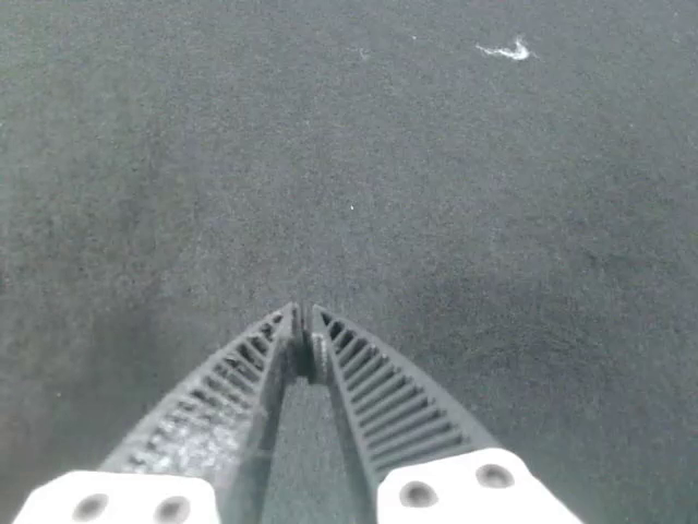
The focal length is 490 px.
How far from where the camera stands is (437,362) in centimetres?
18.1

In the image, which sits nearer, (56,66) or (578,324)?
(578,324)

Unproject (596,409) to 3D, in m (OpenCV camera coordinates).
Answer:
(0.087, 0.054, 0.172)

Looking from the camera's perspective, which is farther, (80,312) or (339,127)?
(339,127)

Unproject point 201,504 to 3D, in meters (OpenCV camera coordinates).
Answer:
(-0.021, 0.037, 0.073)

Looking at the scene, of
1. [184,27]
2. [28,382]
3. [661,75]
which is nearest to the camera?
[28,382]

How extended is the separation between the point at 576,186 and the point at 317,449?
146mm

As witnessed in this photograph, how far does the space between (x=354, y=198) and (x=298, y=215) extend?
25 millimetres

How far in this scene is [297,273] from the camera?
0.198 metres

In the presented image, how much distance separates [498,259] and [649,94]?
0.107 meters

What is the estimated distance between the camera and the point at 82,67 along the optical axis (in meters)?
0.247

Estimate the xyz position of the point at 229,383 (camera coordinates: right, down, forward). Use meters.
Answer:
(-0.023, 0.026, 0.101)

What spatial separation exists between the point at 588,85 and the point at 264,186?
152 mm

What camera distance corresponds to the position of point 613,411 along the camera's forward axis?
6.74 inches

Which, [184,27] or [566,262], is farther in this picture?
[184,27]

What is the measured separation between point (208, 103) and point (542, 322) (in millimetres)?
175

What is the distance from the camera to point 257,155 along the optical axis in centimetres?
22.1

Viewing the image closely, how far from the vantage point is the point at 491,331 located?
7.25 inches

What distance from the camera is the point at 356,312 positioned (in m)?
0.190

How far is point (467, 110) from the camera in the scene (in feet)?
0.730

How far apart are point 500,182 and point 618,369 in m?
0.084

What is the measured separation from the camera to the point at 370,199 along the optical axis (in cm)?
20.9

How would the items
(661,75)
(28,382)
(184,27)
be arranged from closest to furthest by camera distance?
(28,382)
(661,75)
(184,27)
